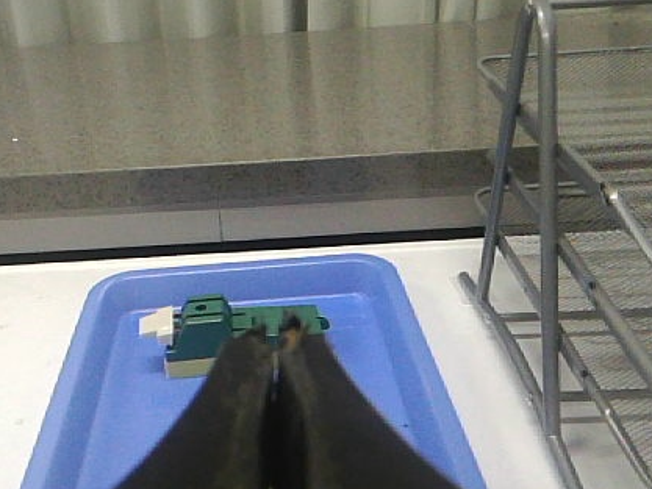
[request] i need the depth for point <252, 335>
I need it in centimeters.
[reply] 11.7 centimeters
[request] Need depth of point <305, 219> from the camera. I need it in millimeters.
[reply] 760 millimeters
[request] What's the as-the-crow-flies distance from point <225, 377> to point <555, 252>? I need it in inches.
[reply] 15.4 inches
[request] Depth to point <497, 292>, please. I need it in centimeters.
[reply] 65.9 centimeters
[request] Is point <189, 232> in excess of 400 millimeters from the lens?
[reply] yes
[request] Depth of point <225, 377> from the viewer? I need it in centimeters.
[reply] 10.2 centimeters
